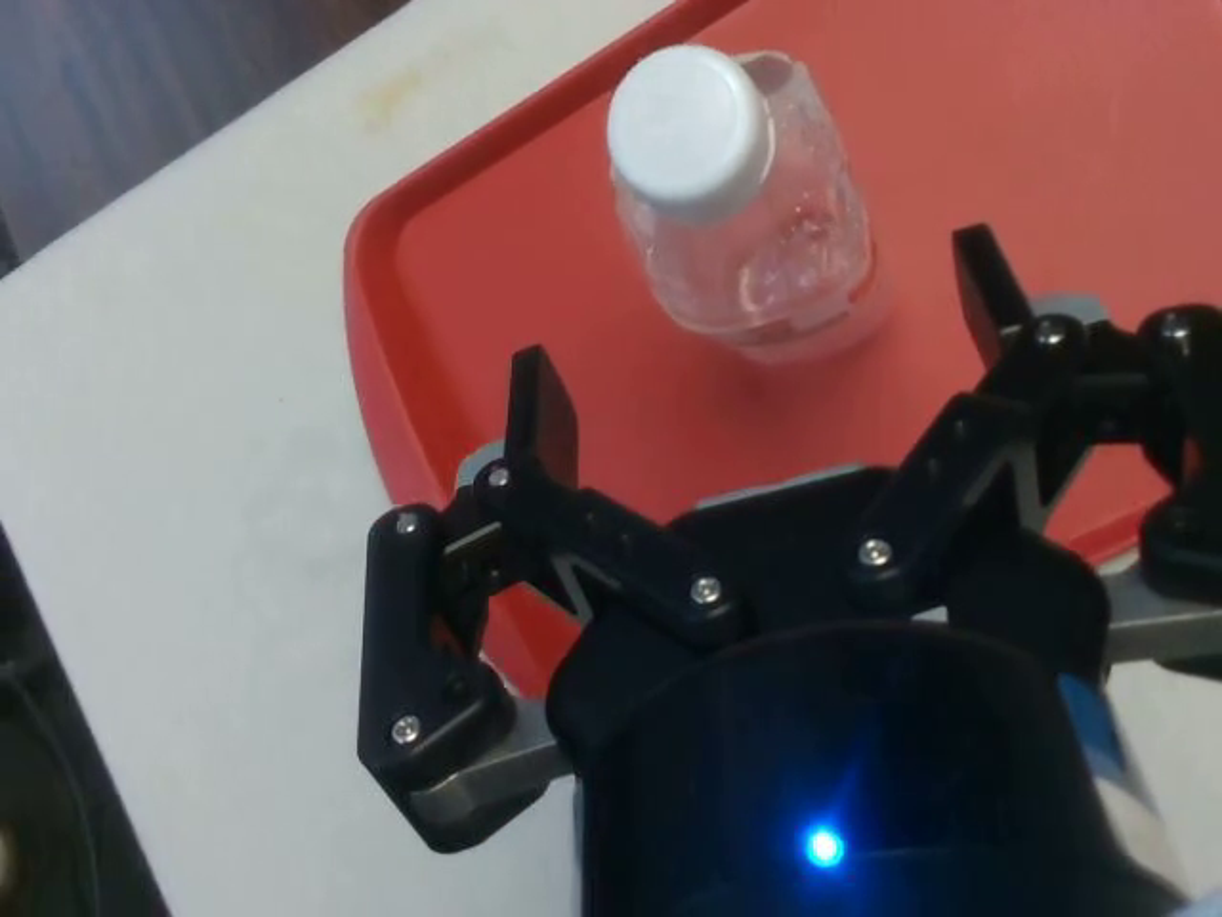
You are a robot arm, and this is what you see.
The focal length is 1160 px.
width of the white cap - 34 millimetres.
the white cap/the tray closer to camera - The white cap.
